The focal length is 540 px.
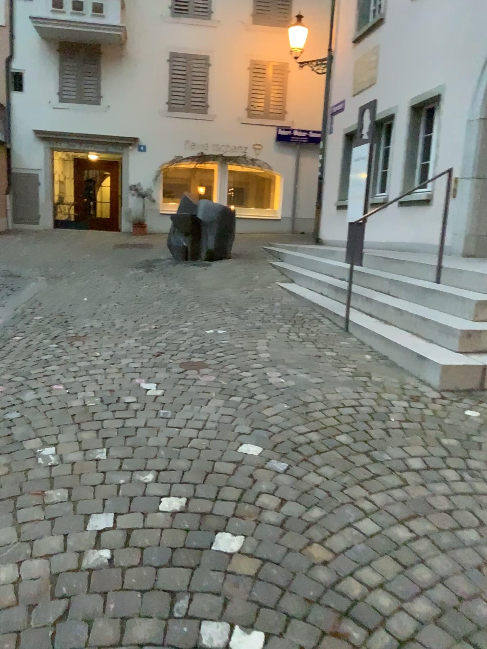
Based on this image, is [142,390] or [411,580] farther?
[142,390]

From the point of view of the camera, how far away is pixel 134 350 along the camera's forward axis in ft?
13.7

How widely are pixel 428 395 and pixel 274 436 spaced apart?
1.20 meters

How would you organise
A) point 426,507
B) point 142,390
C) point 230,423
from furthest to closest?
point 142,390
point 230,423
point 426,507

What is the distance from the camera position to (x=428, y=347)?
3.93 metres

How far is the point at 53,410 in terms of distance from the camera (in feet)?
9.88

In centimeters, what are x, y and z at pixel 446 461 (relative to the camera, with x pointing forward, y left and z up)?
(259, -98, -69)

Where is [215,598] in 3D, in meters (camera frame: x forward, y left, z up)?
(1.70, 0.08, -0.89)

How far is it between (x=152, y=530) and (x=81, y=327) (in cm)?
307

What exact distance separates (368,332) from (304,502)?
8.66ft

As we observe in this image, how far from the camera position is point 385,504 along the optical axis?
2.23 meters

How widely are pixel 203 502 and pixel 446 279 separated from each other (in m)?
3.35

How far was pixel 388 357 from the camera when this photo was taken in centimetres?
417

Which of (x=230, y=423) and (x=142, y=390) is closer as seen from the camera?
(x=230, y=423)

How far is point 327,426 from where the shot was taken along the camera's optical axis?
296 cm

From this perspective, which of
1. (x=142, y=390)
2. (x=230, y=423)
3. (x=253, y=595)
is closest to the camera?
(x=253, y=595)

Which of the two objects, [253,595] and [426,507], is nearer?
[253,595]

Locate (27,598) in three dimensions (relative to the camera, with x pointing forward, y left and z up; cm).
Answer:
(166, 66, -87)

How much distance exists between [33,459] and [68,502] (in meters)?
0.42

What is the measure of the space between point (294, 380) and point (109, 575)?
6.83 feet

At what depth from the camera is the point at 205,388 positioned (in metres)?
3.46

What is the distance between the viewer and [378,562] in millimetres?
1883

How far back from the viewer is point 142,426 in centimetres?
288
